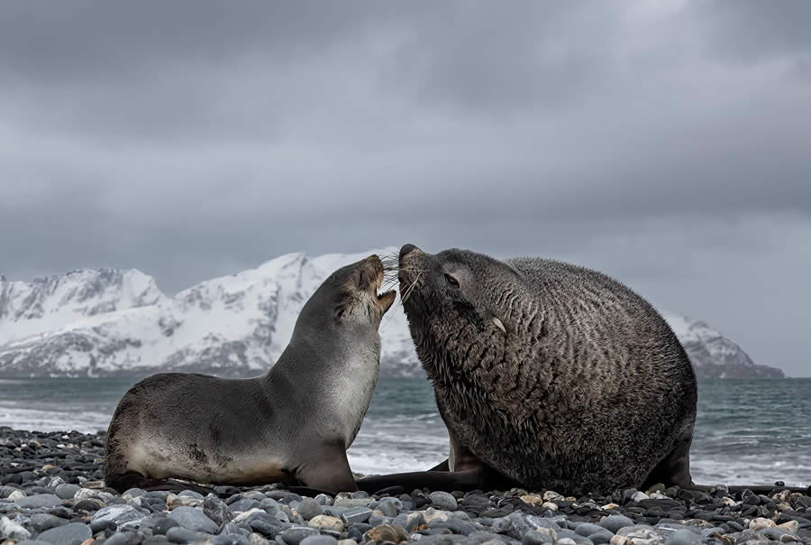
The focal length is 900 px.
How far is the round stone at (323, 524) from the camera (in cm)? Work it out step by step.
Edges: (308, 522), (344, 527)
Actual size ≈ 20.9 cm
Apparent size = √((344 − 308)² + (527 − 522)²) = 36 px
Depth = focal length × actual size / apparent size = 900 × 20.9 / 36 = 522.5 cm
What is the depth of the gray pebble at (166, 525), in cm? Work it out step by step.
Edges: (152, 526), (177, 525)
Actual size ≈ 13.5 cm
Apparent size = √((177 − 152)² + (526 − 525)²) = 25 px
Depth = focal length × actual size / apparent size = 900 × 13.5 / 25 = 486.0 cm
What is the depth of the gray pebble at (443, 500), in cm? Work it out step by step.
Edges: (429, 499), (457, 502)
Actual size ≈ 19.9 cm
Apparent size = √((457 − 429)² + (502 − 499)²) = 28 px
Depth = focal length × actual size / apparent size = 900 × 19.9 / 28 = 639.6 cm
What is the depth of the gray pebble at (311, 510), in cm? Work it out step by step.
Edges: (302, 498), (318, 515)
Actual size ≈ 14.1 cm
Apparent size = √((318 − 302)² + (515 − 498)²) = 23 px
Depth = focal length × actual size / apparent size = 900 × 14.1 / 23 = 551.7 cm
